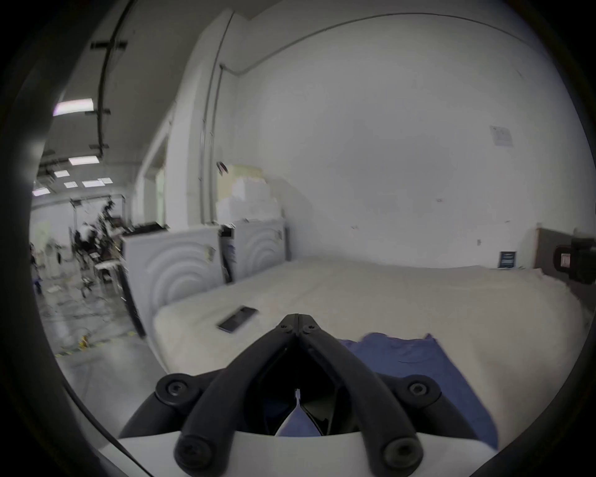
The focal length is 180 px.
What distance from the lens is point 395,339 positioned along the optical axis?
0.412 m

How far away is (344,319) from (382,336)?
16.2 cm

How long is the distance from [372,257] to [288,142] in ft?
4.266

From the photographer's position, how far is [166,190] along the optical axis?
1903mm

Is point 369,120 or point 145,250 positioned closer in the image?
point 145,250

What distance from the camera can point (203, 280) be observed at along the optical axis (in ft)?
2.897

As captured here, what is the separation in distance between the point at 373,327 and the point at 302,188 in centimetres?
129.2

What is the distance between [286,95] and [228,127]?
883 mm

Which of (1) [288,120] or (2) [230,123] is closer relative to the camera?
(1) [288,120]

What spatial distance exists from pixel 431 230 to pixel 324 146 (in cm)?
107.5

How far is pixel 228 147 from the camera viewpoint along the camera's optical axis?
6.313 feet

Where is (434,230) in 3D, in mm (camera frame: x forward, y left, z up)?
(993, -947, 61)

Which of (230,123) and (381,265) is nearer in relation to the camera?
(381,265)

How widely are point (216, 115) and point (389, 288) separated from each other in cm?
249.2

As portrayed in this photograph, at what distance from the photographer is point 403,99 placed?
0.923 metres

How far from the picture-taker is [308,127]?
4.607ft

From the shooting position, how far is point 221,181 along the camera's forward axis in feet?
4.546

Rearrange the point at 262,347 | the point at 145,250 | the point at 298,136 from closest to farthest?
the point at 262,347 → the point at 145,250 → the point at 298,136

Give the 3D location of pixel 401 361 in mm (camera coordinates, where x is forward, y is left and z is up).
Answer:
(330, -267, -315)

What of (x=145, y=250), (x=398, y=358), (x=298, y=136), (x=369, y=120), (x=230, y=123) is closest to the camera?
(x=398, y=358)

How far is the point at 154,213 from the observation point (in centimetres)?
304.4

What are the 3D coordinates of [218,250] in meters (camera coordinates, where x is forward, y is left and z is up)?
(0.978, 0.474, -0.068)

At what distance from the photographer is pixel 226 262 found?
111.3 centimetres
